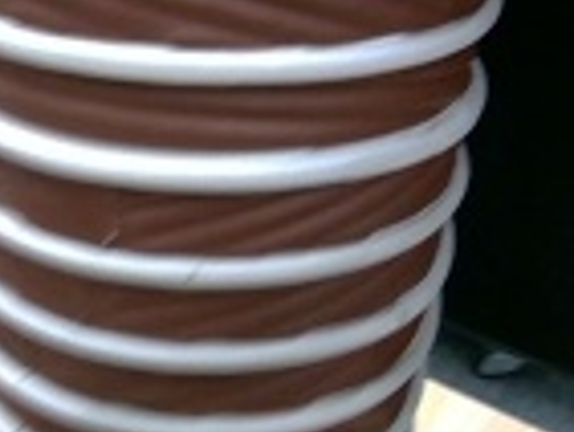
| point <486, 397> depth estimate | 138.9 cm |
| point <563, 401> depth estimate | 139.4 cm |
| point <189, 429> depth estimate | 12.9 cm |
| point <543, 234> depth estimate | 104.1 cm |
| point <30, 344> depth estimate | 12.8 cm |
| point <567, 409> depth estimate | 137.9 cm |
| sensor-to-point <364, 242> distance | 12.2 cm |
